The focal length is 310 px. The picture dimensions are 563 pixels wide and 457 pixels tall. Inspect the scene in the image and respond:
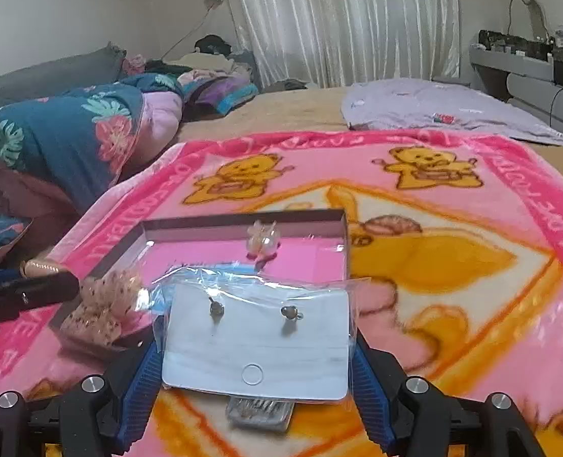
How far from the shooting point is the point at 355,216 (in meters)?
0.428

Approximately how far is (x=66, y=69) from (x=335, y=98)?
156.6 centimetres

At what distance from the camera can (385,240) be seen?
1.215 ft

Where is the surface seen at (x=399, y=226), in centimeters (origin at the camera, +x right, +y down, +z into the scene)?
(15.6, -0.4, 39.2)

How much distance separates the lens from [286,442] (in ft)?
0.589

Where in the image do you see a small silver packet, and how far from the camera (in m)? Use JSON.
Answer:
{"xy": [258, 412], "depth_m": 0.187}

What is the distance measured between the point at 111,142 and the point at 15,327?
0.440m

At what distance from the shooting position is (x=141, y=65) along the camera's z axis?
1819 millimetres

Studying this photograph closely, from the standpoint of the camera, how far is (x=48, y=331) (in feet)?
0.990

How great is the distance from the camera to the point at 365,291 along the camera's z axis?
0.305 meters

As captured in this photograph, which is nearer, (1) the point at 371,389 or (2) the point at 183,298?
(1) the point at 371,389

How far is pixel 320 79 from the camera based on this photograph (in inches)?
99.54

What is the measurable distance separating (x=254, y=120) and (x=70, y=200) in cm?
74.4

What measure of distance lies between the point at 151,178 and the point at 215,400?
57.1 centimetres

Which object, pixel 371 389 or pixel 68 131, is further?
pixel 68 131

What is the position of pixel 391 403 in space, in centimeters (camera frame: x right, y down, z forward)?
(2.9, 4.4, 6.7)

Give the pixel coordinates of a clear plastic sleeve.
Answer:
(258,343)

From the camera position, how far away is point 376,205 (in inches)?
17.49

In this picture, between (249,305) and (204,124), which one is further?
(204,124)
